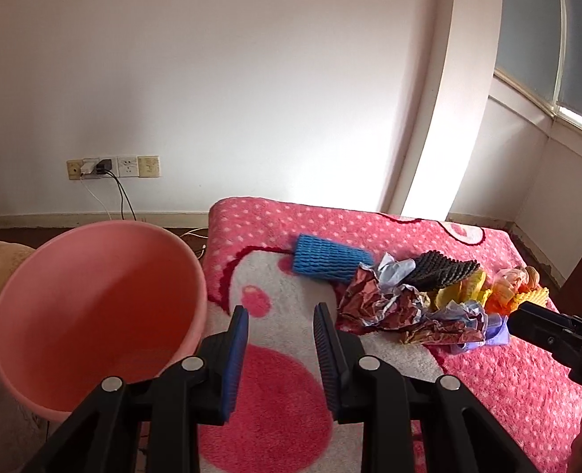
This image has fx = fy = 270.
Between the surface at column 271, row 464 and the pink bucket at column 101, row 318, the one lying at greater depth is the pink bucket at column 101, row 318.
Of the surface at column 144, row 202 and the surface at column 107, row 145, the one sitting further away is the surface at column 144, row 202.
The depth at the surface at column 116, row 85 is 70.2 centimetres.
The distance between the lens and the surface at column 132, row 349 is 29.0 centimetres.
The surface at column 479, row 63 is at a depth of 70.7 centimetres.
A straight line from the surface at column 107, row 145 to the pink bucket at column 101, row 318 would be 83.9 centimetres long.
